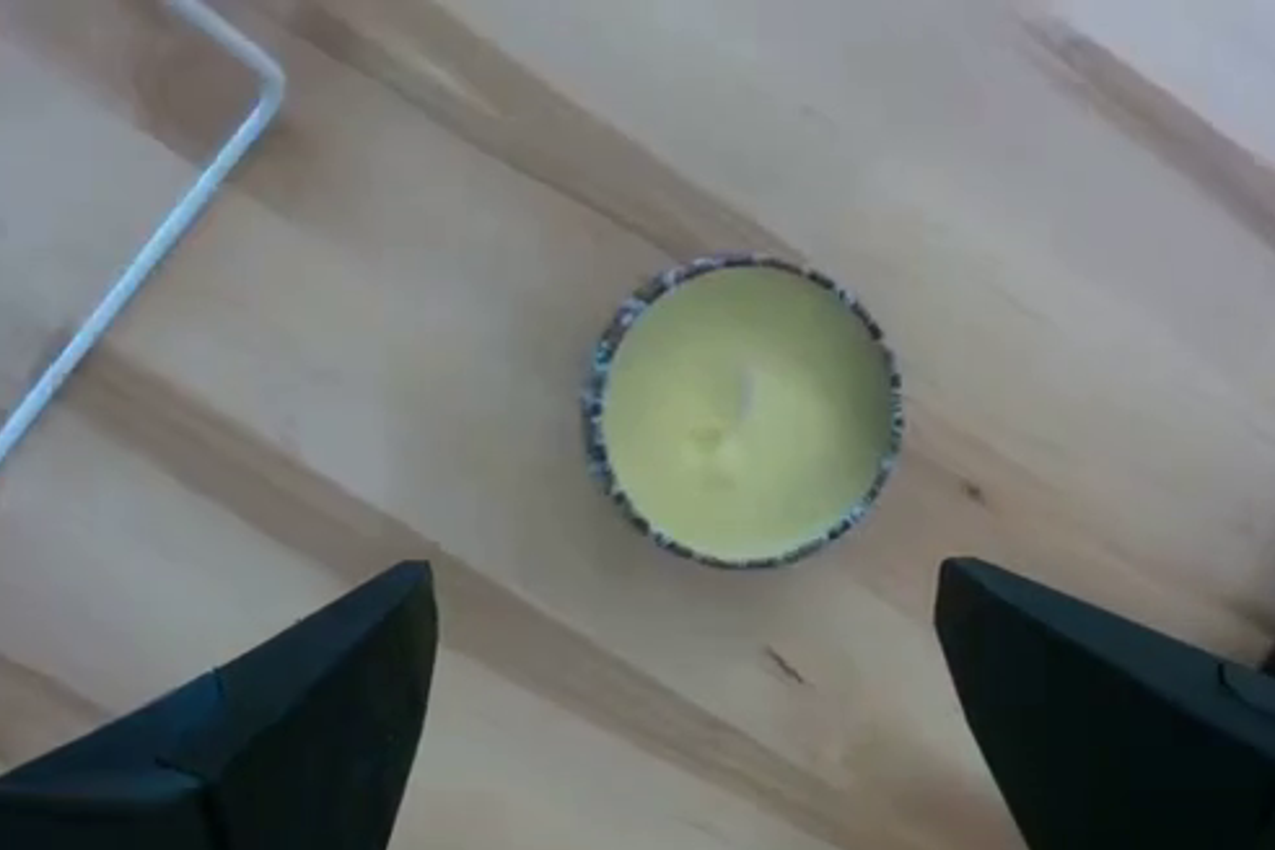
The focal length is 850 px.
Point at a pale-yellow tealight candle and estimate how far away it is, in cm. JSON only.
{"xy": [750, 387], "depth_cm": 16.4}
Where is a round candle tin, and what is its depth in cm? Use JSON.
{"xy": [680, 275], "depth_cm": 15.6}
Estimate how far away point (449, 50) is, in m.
0.184
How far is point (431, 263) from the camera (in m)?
0.188
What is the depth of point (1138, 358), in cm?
19.5
